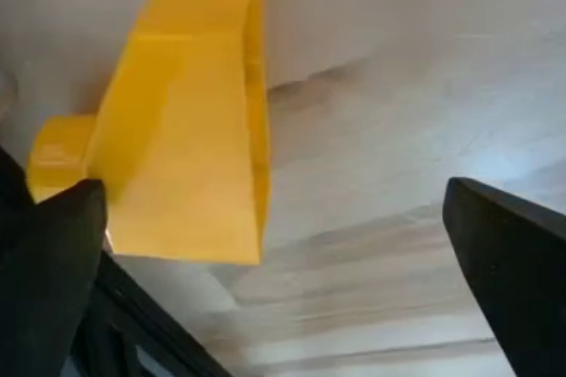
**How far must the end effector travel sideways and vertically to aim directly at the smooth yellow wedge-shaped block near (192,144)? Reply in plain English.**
That's 0.7 inches left and 0.7 inches up.

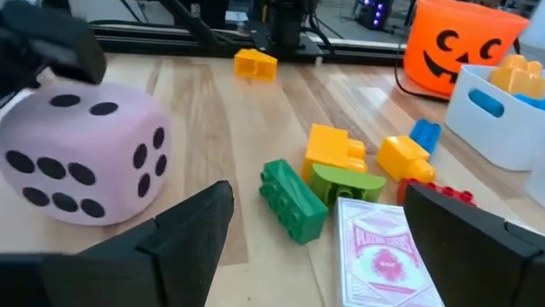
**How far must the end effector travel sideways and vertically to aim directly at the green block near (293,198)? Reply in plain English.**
That's 0.4 inches left and 2.3 inches down.

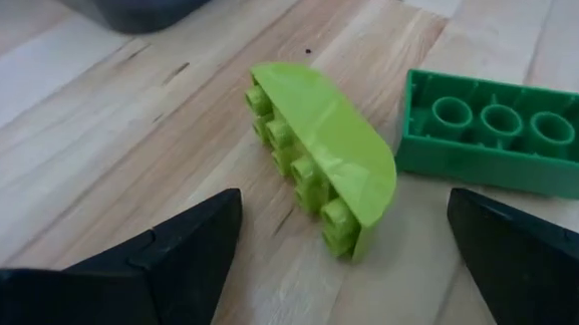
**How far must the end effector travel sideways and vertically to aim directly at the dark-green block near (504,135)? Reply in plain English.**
That's 1.9 inches right and 0.9 inches up.

